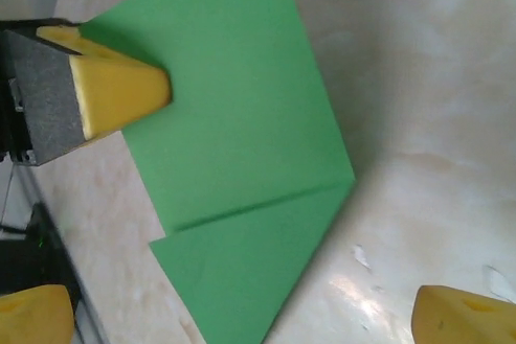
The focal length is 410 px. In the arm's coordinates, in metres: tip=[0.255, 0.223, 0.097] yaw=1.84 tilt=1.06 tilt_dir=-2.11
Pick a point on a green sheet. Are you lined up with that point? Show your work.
Green sheet: at (244, 165)
Going straight down, the gripper lands at: (428, 285)
Gap right in the picture: about -0.052 m
Gap up in the picture: about 0.046 m
Picture right, in the arm's axes = (cos(yaw), sin(yaw)) = (cos(1.84), sin(1.84)) = (-0.266, 0.964)
Picture up, in the arm's axes = (-sin(yaw), cos(yaw)) = (-0.964, -0.266)
Move = gap right * picture right + gap up * picture up = -0.052 * (-0.266, 0.964) + 0.046 * (-0.964, -0.266) = (-0.031, -0.062) m
New position = tip + move = (0.255, 0.223) + (-0.031, -0.062) = (0.224, 0.161) m
Length of the move = sqrt((-0.031)^2 + (-0.062)^2) = 0.069 m
Lined up (within 0.02 m)? 0.069 >= 0.02, so no
